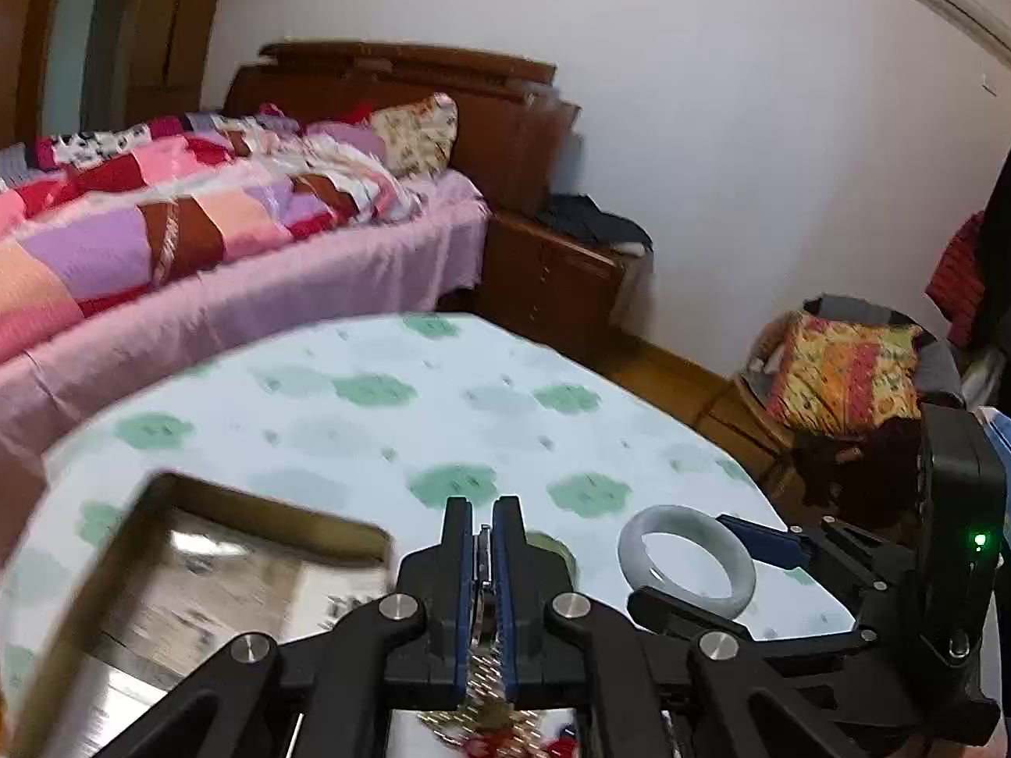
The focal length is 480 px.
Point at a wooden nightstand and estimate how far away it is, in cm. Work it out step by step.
Pixel: (547, 286)
Edges: (483, 263), (611, 310)
Apparent size = sqrt((611 - 483)^2 + (310 - 263)^2) = 136 px
Real size: about 49.8 cm
Distance from the camera = focal length * real size / apparent size = 480 * 49.8 / 136 = 175.8 cm
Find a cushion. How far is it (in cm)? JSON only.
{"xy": [417, 132], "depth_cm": 164.0}
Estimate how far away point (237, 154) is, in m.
1.218
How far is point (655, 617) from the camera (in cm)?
17.0
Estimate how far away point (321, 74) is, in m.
1.952
